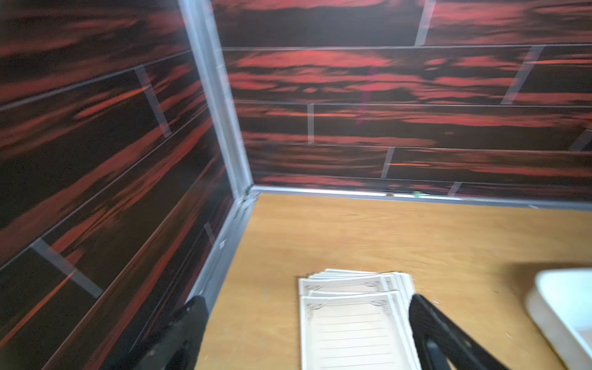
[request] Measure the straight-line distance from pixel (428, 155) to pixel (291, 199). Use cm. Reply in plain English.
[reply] Measured point to point, pixel (428, 155) and pixel (291, 199) are 39.5 centimeters apart.
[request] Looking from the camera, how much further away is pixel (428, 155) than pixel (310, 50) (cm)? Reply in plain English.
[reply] From the camera, pixel (428, 155) is more distant than pixel (310, 50) by 12.6 centimeters.
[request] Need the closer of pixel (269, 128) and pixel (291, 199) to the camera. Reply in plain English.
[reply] Looking at pixel (269, 128) and pixel (291, 199), what sits nearer the lens is pixel (269, 128).
